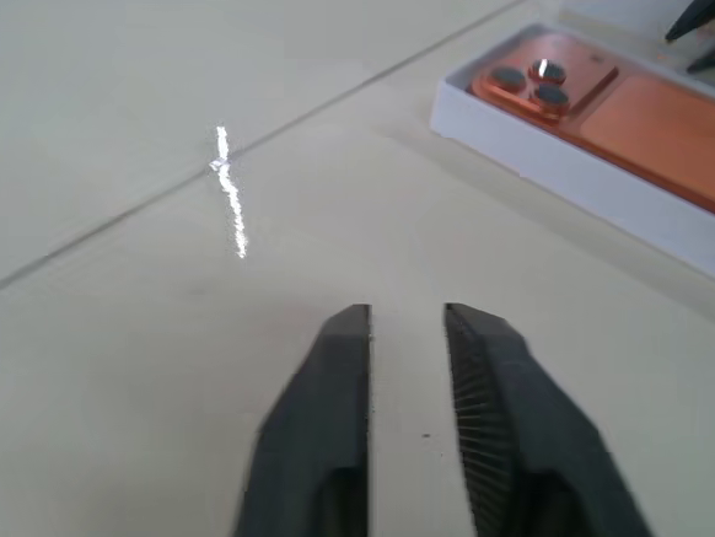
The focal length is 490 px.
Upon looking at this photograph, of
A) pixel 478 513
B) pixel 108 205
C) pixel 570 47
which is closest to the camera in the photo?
pixel 478 513

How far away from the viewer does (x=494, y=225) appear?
7.09 inches

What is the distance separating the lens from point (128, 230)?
15.4 cm

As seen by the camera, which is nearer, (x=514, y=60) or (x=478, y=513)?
(x=478, y=513)

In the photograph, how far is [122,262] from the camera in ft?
0.476

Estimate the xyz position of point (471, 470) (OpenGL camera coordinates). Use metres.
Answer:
(0.018, -0.031, -0.074)

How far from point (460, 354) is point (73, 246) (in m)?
0.124

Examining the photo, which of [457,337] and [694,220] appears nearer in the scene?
[457,337]

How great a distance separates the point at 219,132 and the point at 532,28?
159 millimetres

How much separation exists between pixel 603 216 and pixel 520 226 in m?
0.037

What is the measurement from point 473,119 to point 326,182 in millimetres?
68

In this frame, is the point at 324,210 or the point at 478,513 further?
the point at 324,210

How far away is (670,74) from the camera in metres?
0.225

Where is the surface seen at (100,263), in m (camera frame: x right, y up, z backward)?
(-0.076, 0.001, -0.144)

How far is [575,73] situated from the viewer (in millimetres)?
211

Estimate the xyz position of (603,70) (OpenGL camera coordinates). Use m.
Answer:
(0.111, 0.090, -0.218)

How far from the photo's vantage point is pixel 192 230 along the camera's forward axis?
15.6 cm

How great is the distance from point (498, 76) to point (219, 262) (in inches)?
5.28

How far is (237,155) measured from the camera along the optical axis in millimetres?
183

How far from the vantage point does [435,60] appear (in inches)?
9.86

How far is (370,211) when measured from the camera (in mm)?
173

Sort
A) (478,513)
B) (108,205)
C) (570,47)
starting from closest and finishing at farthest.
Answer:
(478,513), (108,205), (570,47)

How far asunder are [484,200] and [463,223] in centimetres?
1.8
